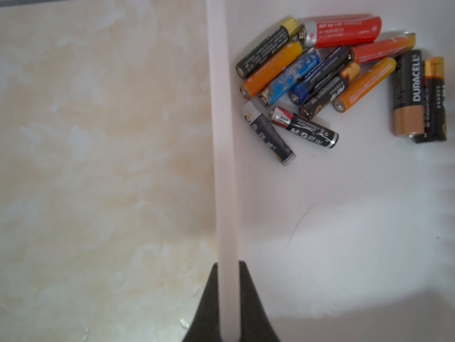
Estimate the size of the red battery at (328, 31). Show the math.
Actual span ≈ 5.2 cm
Edge pixels: (298, 33), (380, 30)
Span in the image = √((380 − 298)² + (33 − 30)²) = 82 px
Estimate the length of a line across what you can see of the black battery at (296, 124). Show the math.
Actual span ≈ 4.5 cm
Edge pixels: (270, 113), (336, 142)
Span in the image = √((336 − 270)² + (142 − 113)²) = 72 px
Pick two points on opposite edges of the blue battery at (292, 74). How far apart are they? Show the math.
Actual span ≈ 4.7 cm
Edge pixels: (262, 102), (318, 51)
Span in the image = √((318 − 262)² + (102 − 51)²) = 76 px
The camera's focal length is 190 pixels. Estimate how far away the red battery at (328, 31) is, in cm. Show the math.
Distance from the camera = focal length × actual span ÷ span in the image = 190 × 5.2 ÷ 82 = 12.0 cm
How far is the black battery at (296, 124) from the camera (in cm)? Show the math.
Distance from the camera = focal length × actual span ÷ span in the image = 190 × 4.5 ÷ 72 = 11.9 cm
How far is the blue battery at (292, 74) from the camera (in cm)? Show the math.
Distance from the camera = focal length × actual span ÷ span in the image = 190 × 4.7 ÷ 76 = 11.8 cm
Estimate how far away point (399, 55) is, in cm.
12.7
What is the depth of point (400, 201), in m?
0.13
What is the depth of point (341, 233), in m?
0.13
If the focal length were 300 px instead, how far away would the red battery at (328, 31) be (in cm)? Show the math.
Distance from the camera = focal length × actual span ÷ span in the image = 300 × 5.2 ÷ 82 = 19.0 cm
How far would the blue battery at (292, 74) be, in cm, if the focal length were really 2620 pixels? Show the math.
Distance from the camera = focal length × actual span ÷ span in the image = 2620 × 4.7 ÷ 76 = 162.0 cm
